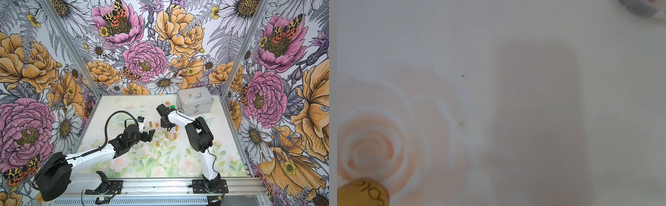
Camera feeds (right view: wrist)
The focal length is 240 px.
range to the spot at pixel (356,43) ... 12.3 cm
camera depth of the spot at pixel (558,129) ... 10.6 cm
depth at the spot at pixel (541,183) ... 10.9 cm
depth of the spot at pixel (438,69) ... 11.6 cm
